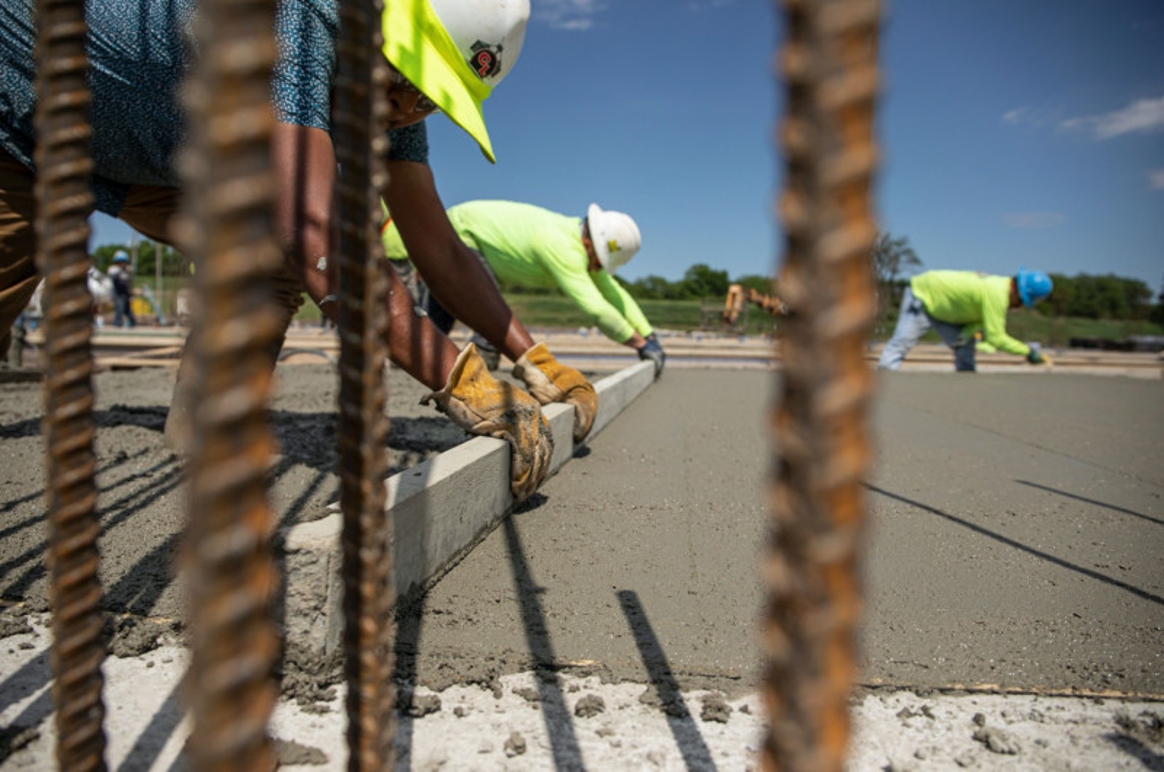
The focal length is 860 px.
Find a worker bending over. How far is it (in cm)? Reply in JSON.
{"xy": [546, 262], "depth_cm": 305.0}
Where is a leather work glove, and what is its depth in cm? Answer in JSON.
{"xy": [498, 419], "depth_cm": 136.1}
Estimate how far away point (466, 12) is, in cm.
137.7
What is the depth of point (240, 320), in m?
0.589
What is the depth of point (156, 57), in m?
1.264
